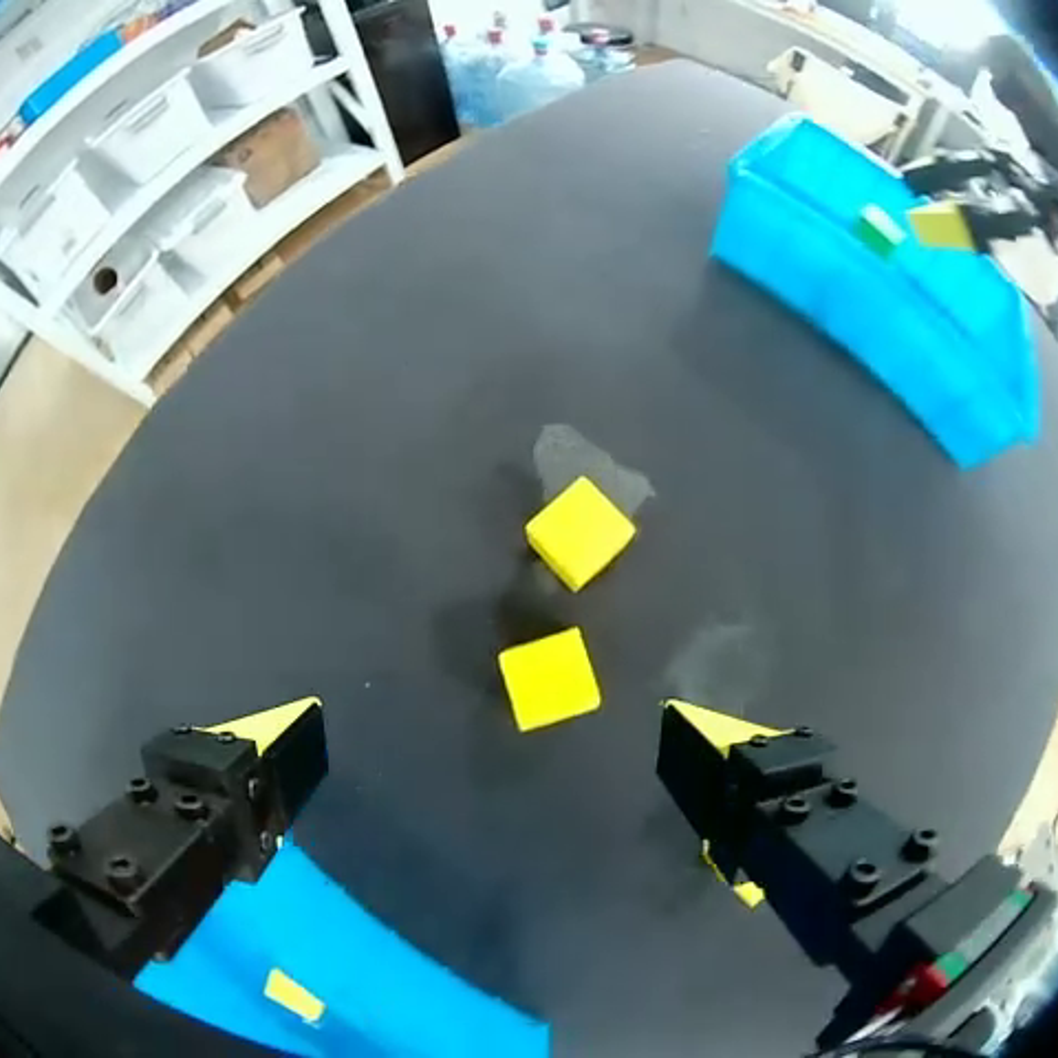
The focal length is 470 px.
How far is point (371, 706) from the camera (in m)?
0.194
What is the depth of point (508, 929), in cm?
16.4
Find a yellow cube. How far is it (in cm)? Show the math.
Location: (549, 677)
Endpoints: (507, 693), (591, 666)
Size in pixels = √((591 − 507)² + (693 − 666)²) = 88 px
Actual size ≈ 3.2 cm
Distance = focal length × actual size / size in pixels = 470 × 3.2 / 88 = 17.1 cm
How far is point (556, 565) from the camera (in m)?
0.177
